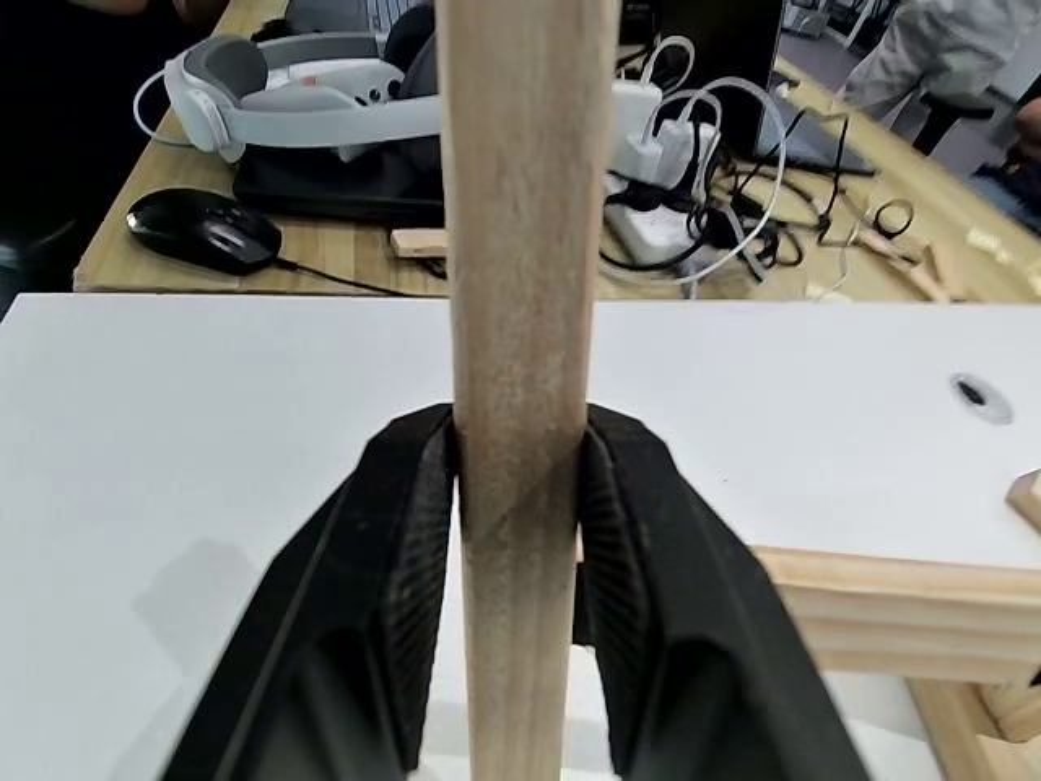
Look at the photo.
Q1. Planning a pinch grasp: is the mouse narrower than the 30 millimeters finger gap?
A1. No.

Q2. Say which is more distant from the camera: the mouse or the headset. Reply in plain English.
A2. It would be the headset.

